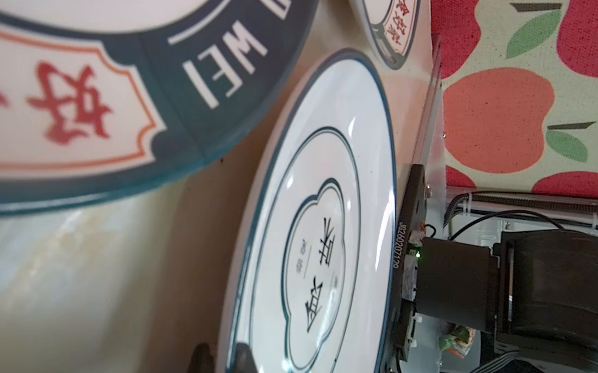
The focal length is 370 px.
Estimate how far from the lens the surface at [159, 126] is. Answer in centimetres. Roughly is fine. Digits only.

6

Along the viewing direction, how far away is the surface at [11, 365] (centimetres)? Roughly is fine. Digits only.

6

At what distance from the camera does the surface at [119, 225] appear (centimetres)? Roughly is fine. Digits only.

7

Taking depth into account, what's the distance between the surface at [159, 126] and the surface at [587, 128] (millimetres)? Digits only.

644

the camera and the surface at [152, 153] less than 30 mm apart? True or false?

False.

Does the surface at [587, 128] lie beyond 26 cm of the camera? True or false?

True.

